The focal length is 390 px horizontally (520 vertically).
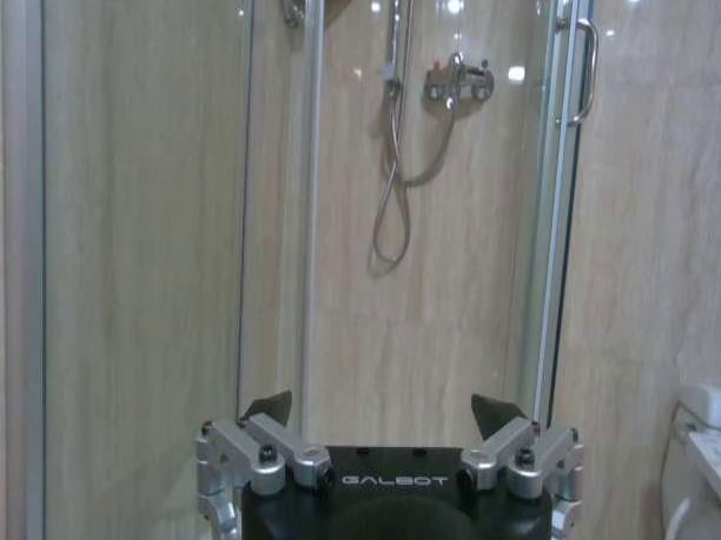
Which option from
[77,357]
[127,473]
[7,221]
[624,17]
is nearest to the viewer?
[7,221]

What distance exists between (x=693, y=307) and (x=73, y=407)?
1.463 m

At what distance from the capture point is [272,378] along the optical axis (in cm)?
133.2

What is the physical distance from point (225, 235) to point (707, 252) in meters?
1.324

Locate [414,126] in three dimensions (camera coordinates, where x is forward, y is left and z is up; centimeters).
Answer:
(124.3, -17.4, 34.9)

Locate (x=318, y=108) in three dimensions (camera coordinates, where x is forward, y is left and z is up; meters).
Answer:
(0.540, 0.058, 0.170)

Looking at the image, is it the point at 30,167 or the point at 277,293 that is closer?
the point at 30,167

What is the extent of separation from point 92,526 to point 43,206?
0.439 metres

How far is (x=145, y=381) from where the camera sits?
0.796 meters

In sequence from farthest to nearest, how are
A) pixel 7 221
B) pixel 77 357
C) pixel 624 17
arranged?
pixel 624 17 → pixel 77 357 → pixel 7 221

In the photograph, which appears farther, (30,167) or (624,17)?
(624,17)

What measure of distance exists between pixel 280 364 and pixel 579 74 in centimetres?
107.2

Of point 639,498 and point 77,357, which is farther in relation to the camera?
point 639,498

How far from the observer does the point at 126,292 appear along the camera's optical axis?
74.7 cm

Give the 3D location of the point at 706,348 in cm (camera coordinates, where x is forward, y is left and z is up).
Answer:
(104.2, -95.2, -16.4)

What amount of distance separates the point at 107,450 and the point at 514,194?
1.130 m

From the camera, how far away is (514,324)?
3.792ft

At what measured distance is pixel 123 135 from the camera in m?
0.721

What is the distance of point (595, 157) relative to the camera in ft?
3.637

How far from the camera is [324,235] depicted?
1.318 m

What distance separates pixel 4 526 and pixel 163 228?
44.8 cm

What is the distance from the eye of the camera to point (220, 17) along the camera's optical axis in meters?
0.975

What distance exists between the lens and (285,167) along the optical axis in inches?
53.38
